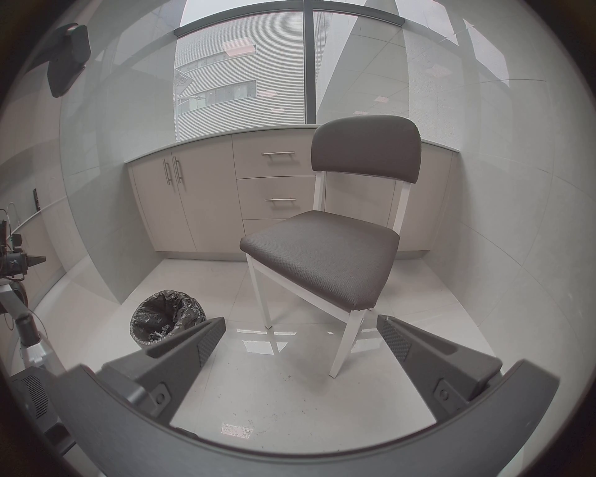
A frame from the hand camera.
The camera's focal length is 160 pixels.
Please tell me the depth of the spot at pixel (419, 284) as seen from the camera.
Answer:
Approx. 82.8 cm
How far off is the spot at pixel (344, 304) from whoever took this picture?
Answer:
Approx. 25.8 cm
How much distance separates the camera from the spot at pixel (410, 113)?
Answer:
Approx. 85.0 cm
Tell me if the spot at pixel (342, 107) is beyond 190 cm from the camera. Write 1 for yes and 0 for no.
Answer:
0
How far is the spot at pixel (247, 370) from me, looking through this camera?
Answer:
Approx. 47.7 cm
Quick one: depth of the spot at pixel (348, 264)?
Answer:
Approx. 33.1 cm
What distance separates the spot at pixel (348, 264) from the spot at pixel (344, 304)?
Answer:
Approx. 9.7 cm
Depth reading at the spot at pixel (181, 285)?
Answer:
Approx. 83.8 cm
